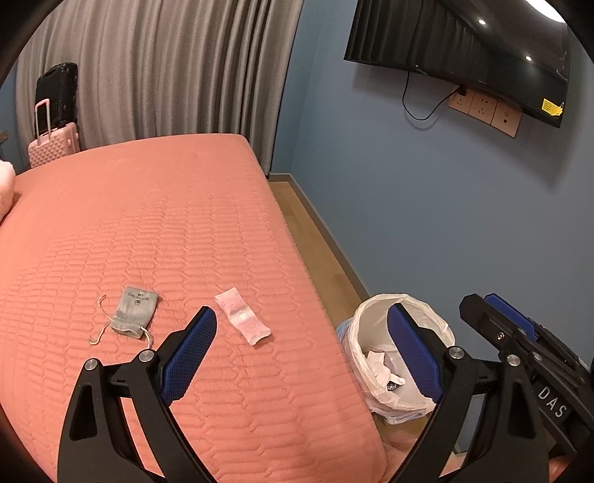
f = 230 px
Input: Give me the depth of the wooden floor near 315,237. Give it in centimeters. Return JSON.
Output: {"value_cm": 137.7}
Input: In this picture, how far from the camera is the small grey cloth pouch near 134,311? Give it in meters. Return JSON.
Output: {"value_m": 0.308}
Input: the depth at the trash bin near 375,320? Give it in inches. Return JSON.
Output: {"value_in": 18.3}
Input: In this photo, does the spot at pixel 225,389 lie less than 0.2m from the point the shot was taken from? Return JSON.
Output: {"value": false}
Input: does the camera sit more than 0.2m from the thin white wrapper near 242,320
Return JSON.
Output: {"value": true}
